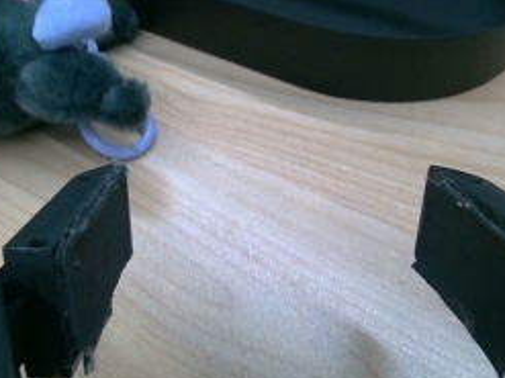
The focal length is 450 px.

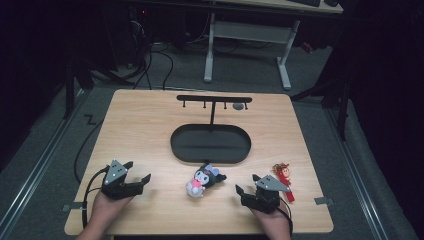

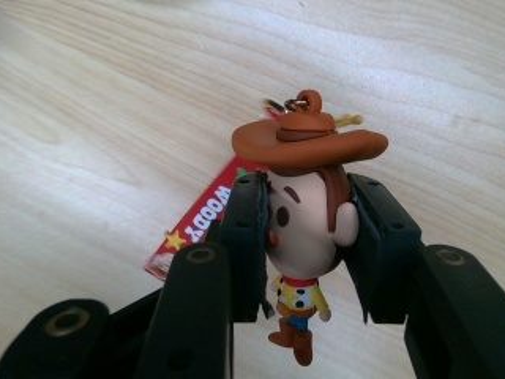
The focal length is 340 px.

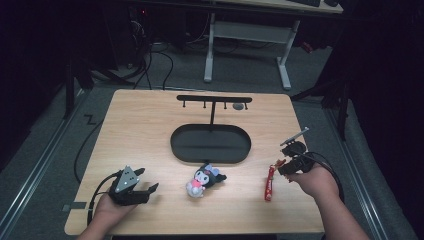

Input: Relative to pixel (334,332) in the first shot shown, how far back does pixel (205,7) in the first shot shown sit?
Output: Roughly 6 cm farther from the camera.
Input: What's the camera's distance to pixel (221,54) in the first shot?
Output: Roughly 19 cm.
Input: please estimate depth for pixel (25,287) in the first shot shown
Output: It's about 6 cm away.
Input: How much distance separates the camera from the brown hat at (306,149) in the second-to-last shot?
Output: The depth is 9 cm.
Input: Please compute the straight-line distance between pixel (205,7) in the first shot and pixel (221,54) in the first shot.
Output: My estimate is 2 cm.
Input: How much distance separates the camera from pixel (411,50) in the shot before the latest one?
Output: Roughly 18 cm from the viewpoint.
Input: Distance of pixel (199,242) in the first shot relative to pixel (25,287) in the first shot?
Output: I get 8 cm.
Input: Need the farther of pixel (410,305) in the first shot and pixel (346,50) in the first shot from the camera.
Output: Pixel (346,50) in the first shot is further.
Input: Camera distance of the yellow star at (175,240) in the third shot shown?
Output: Close to 19 cm.
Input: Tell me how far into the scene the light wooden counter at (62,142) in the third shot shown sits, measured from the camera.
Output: Roughly 19 cm.
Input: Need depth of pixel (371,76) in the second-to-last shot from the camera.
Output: 18 cm or so.
